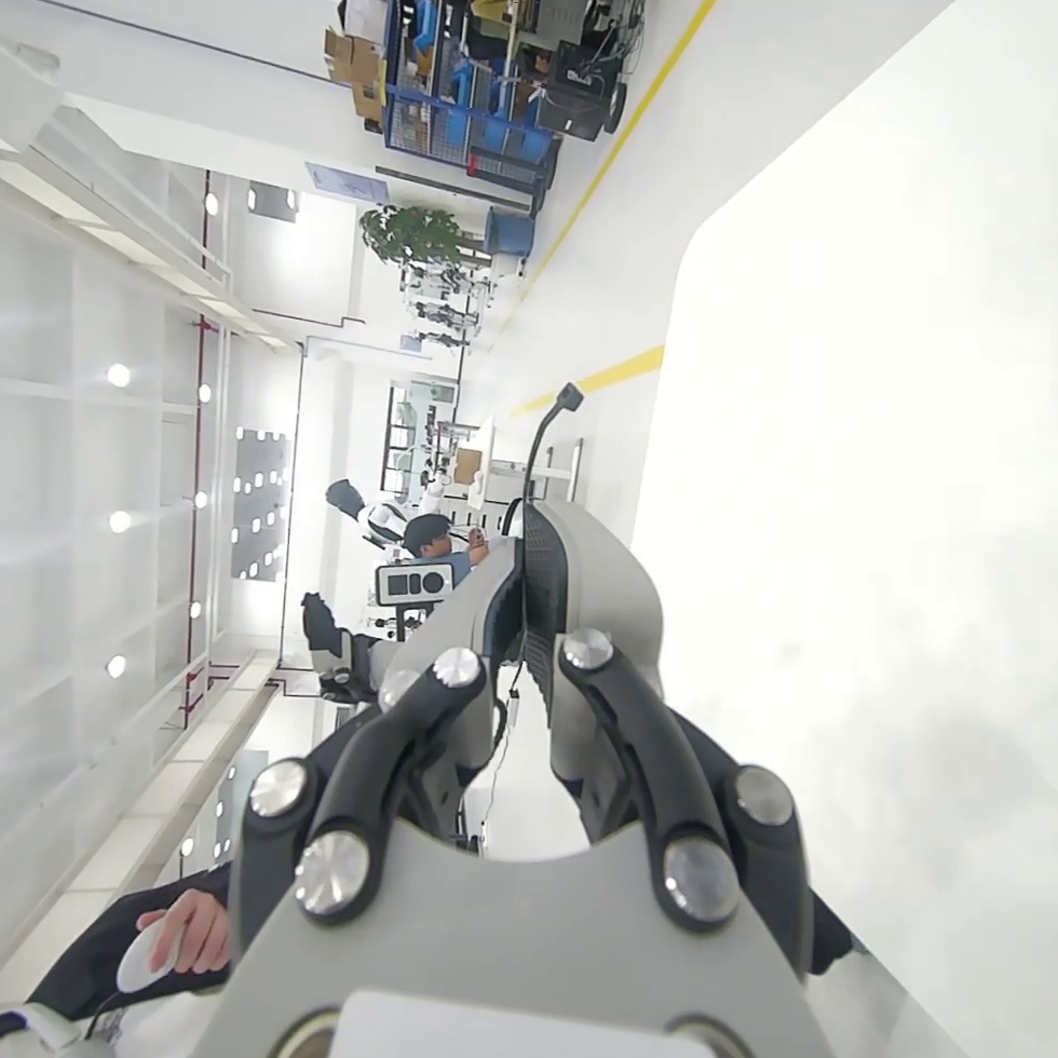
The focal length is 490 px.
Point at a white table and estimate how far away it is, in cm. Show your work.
Location: (868, 324)
Edges: (902, 49), (902, 982)
Apparent size = 982 - 49 = 933 px
Physical size ~ 59.8 cm
Distance from the camera = focal length * physical size / apparent size = 490 * 59.8 / 933 = 31.4 cm
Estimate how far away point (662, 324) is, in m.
2.11
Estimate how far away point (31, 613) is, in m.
4.09
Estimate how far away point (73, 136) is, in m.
4.09
